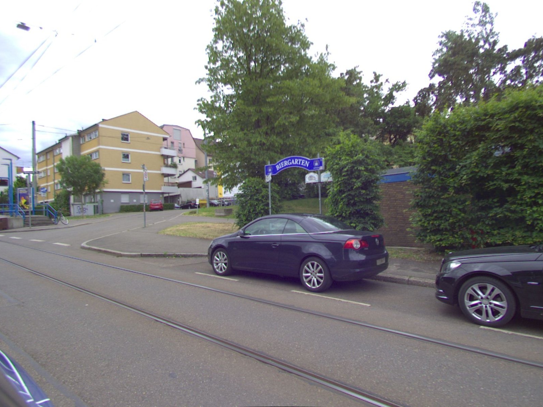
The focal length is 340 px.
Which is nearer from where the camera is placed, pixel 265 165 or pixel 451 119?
pixel 451 119

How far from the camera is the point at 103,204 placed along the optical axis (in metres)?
45.2

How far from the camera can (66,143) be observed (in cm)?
4903

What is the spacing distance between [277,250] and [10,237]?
20.3 meters

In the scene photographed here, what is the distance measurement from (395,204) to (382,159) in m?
2.53

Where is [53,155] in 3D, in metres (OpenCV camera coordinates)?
(-36.56, -7.82, 58.28)

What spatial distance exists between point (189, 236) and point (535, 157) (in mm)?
13233

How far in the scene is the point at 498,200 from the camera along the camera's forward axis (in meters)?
7.56

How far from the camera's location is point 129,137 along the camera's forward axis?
4822 cm

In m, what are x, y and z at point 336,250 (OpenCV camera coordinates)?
(1.13, 0.80, 5.86)

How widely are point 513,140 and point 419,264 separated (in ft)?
10.9

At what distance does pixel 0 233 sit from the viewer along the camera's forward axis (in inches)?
880

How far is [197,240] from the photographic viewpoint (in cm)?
1438

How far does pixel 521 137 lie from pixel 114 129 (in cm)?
4853

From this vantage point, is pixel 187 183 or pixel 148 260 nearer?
pixel 148 260

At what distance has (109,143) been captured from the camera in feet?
151

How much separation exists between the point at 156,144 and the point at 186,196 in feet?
47.7

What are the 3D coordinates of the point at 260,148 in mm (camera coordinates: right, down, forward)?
(-409, -2125, 13457)

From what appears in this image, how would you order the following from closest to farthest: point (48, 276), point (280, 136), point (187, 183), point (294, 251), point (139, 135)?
point (294, 251) < point (48, 276) < point (280, 136) < point (139, 135) < point (187, 183)

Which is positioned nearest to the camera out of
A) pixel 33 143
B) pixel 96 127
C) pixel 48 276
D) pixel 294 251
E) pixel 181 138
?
pixel 294 251

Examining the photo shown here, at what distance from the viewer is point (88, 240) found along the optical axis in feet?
55.3

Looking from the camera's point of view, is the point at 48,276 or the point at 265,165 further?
the point at 265,165

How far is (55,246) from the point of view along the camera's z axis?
1475 cm
